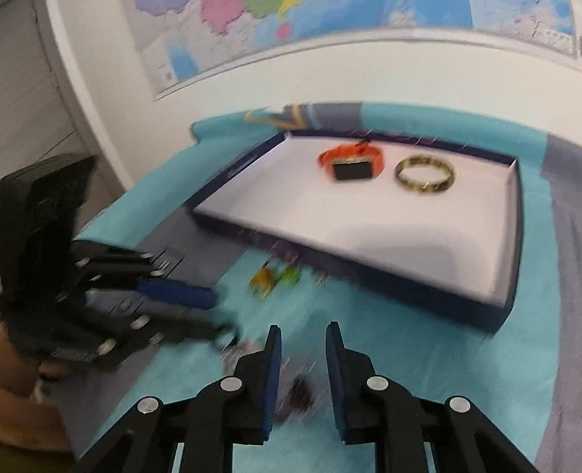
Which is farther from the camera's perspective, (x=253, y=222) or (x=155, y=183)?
(x=155, y=183)

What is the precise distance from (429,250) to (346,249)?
0.063 m

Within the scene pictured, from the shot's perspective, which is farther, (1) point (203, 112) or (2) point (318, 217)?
(1) point (203, 112)

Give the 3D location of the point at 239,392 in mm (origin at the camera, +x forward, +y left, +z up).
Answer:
(69, 16, -45)

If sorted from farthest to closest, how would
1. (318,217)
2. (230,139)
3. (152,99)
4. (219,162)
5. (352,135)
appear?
(152,99)
(230,139)
(219,162)
(352,135)
(318,217)

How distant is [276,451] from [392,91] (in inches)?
15.88

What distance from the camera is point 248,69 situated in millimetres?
432

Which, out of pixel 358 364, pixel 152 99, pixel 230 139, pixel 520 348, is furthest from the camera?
pixel 152 99

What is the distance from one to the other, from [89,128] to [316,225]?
1.439m

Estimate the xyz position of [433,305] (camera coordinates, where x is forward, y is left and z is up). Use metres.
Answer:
(0.141, -0.084, -0.039)

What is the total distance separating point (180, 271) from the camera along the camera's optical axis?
0.804 ft

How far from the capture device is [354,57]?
31.5 centimetres

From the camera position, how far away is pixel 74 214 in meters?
0.142

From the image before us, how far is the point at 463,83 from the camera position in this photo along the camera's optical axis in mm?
247

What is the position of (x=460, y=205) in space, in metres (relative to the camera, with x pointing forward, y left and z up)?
(0.205, -0.148, 0.031)

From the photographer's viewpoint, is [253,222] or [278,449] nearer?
[278,449]

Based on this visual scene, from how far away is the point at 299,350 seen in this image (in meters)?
0.154

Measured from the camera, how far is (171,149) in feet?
2.626

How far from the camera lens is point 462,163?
236 millimetres

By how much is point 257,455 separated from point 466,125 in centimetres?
37.9

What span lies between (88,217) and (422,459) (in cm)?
155.2

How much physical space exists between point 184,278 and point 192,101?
53.2 cm

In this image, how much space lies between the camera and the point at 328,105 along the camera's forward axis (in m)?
0.380
